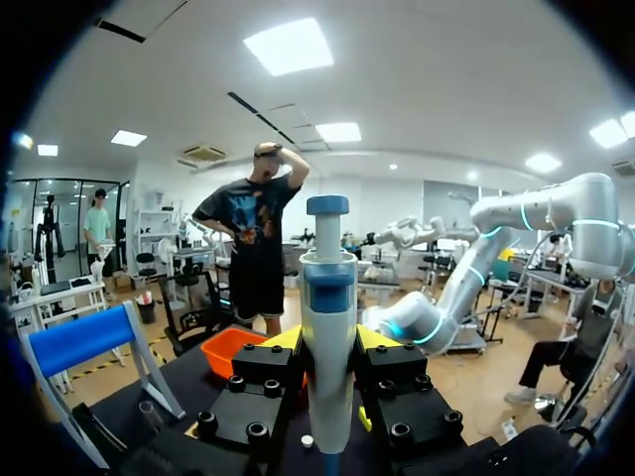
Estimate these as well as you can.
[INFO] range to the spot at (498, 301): 287 centimetres
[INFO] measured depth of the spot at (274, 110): 217 centimetres
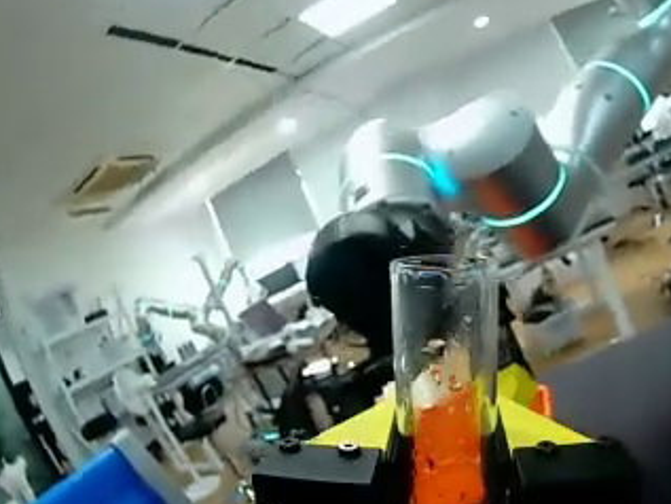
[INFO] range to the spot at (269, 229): 604 centimetres
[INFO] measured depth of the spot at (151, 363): 469 centimetres
